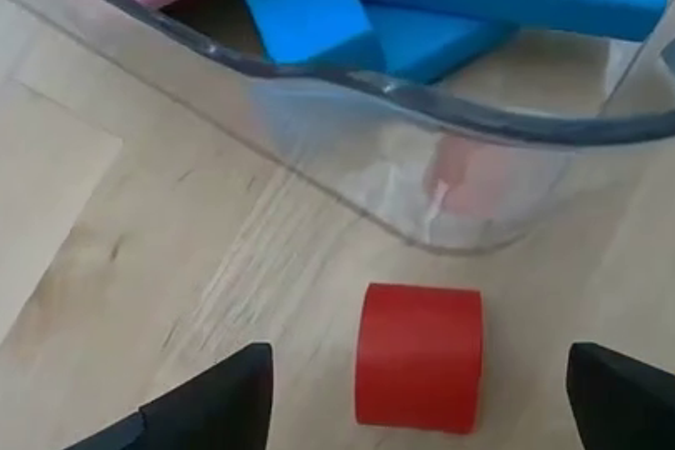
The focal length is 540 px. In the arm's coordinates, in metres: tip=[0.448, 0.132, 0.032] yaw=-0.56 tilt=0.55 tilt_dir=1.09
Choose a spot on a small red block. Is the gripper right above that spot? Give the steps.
Small red block: at (420, 320)
Going straight down, the gripper lands at: (415, 378)
Gap right in the image: about 0.001 m
Gap up in the image: about 0.013 m
Image right, in the arm's axes = (cos(yaw), sin(yaw)) = (cos(-0.56), sin(-0.56)) = (0.847, -0.531)
Image up, in the arm's axes = (-sin(yaw), cos(yaw)) = (0.531, 0.847)
Move = gap right * image right + gap up * image up = 0.001 * (0.847, -0.531) + 0.013 * (0.531, 0.847) = (0.008, 0.010) m
New position = tip + move = (0.448, 0.132) + (0.008, 0.010) = (0.456, 0.142) m
Length of the move = sqrt(0.008^2 + 0.010^2) = 0.013 m
Lined up (within 0.02 m)? 0.013 < 0.02, so yes
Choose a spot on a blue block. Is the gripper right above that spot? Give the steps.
Blue block: at (432, 42)
Going straight down, the gripper lands at: (415, 378)
Gap right in the image: about 0.006 m
Gap up in the image: about 0.084 m
Image right, in the arm's axes = (cos(yaw), sin(yaw)) = (cos(-0.56), sin(-0.56)) = (0.847, -0.531)
Image up, in the arm's axes = (-sin(yaw), cos(yaw)) = (0.531, 0.847)
Move = gap right * image right + gap up * image up = 0.006 * (0.847, -0.531) + 0.084 * (0.531, 0.847) = (0.050, 0.068) m
New position = tip + move = (0.448, 0.132) + (0.050, 0.068) = (0.498, 0.200) m
Length of the move = sqrt(0.050^2 + 0.068^2) = 0.084 m
Lined up (within 0.02 m)? 0.084 >= 0.02, so no
